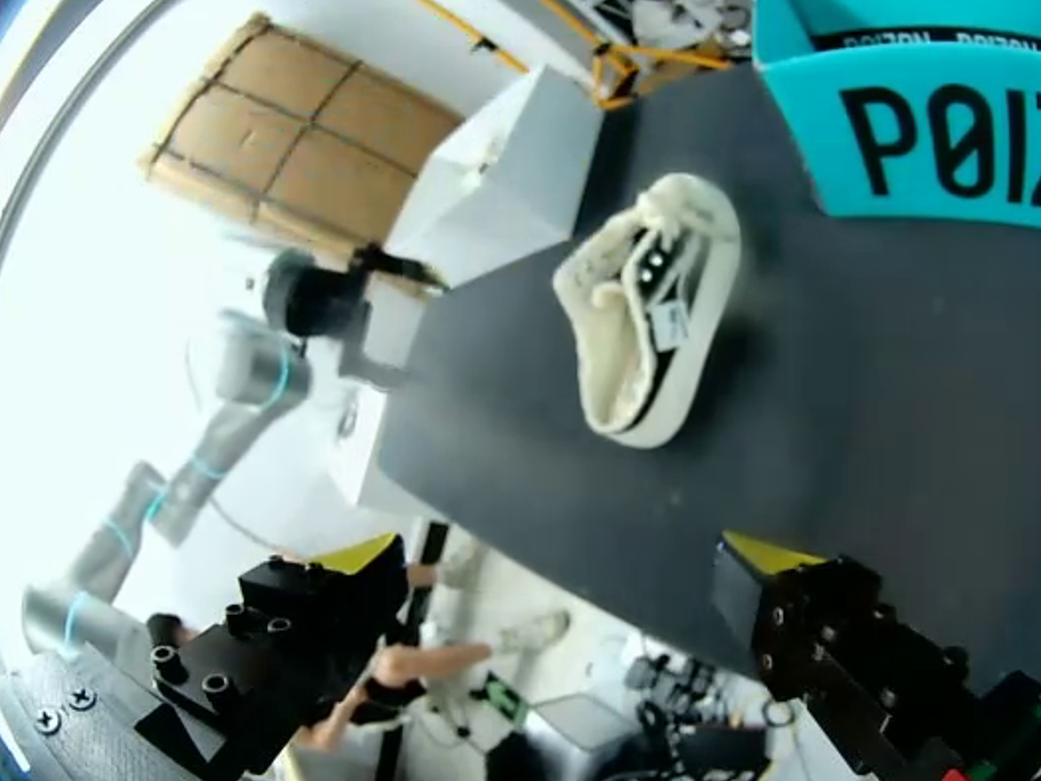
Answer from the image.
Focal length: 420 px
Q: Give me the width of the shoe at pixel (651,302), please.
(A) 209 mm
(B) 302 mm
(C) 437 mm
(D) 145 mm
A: D
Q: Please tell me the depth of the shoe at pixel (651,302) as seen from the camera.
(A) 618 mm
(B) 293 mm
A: B
